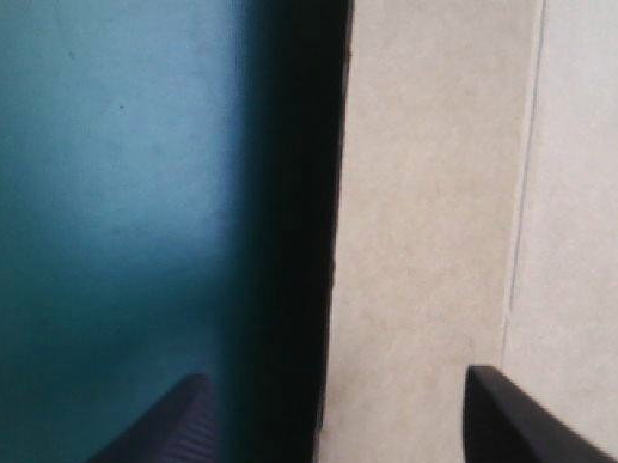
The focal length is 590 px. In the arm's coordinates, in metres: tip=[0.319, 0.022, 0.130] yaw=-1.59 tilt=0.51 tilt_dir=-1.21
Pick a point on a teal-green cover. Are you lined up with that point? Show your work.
Teal-green cover: at (77, 180)
Going straight down, the gripper lands at: (245, 337)
Error right in the image ≈ -0.040 m
Error up in the image ≈ 0.047 m
Image right, in the arm's axes = (cos(yaw), sin(yaw)) = (cos(-1.59), sin(-1.59)) = (-0.019, -1.000)
Image up, in the arm's axes = (-sin(yaw), cos(yaw)) = (1.000, -0.019)
Move = error right × image right + error up × image up = -0.040 × (-0.019, -1.000) + 0.047 × (1.000, -0.019) = (0.048, 0.039) m
Target = tip + move = (0.319, 0.022) + (0.048, 0.039) = (0.367, 0.061) m
Length of the move = √(0.048² + 0.039²) = 0.062 m
Lined up (within 0.02 m)? 0.062 ≥ 0.02, so no
